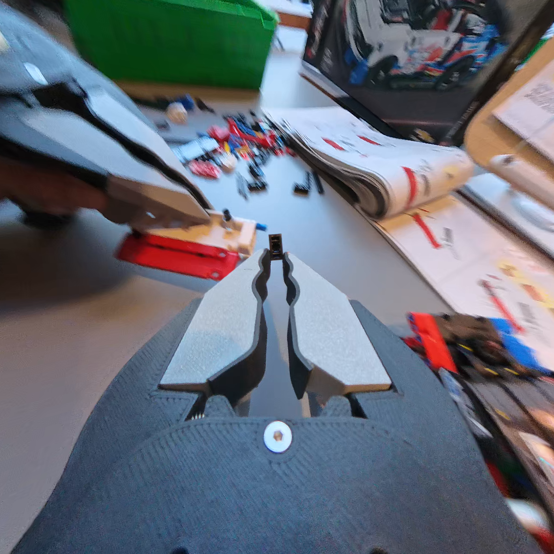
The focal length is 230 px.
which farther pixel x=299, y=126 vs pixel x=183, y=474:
pixel x=299, y=126
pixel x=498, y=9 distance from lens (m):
0.320
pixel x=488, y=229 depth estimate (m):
0.341
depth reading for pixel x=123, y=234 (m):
0.211
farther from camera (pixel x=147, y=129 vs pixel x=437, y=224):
pixel x=437, y=224
